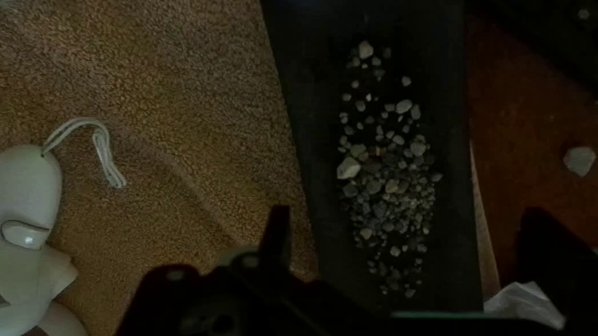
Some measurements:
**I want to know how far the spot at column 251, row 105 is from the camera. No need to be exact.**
It's roughly 26 centimetres from the lens.

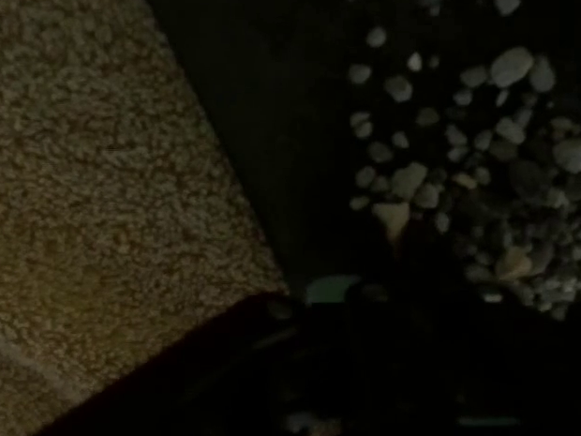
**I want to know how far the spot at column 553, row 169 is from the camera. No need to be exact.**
It's roughly 17 centimetres from the lens.

